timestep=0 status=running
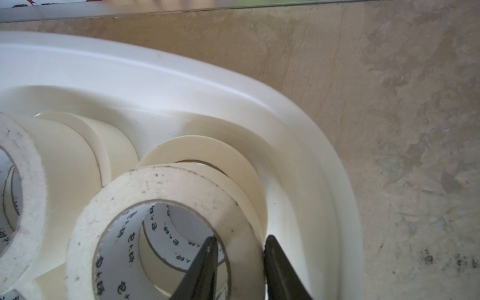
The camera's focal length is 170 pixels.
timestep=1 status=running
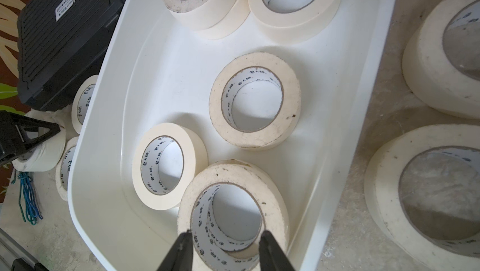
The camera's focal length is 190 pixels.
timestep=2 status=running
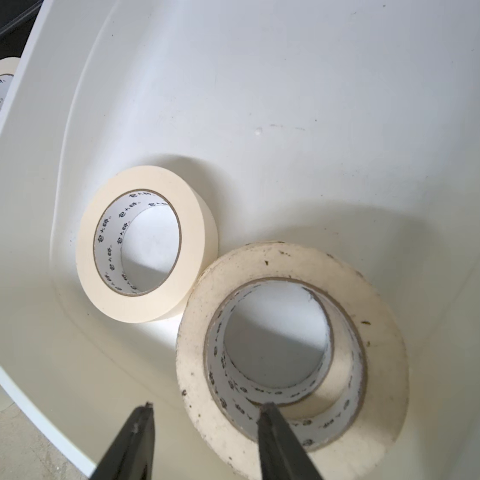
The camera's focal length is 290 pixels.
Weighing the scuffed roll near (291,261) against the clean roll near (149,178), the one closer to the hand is the scuffed roll.
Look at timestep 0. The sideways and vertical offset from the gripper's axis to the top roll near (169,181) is 4 cm to the left and 3 cm up.
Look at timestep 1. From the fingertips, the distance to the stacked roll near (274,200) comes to 9 cm.
